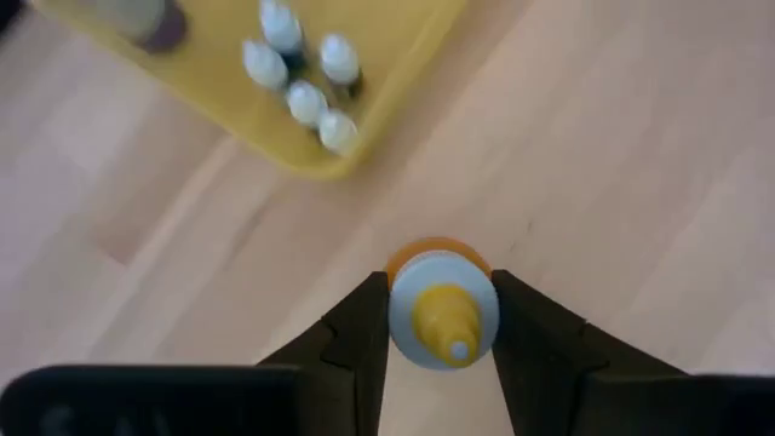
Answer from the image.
the white cap at (305, 98) measured width: 0.8 inches.
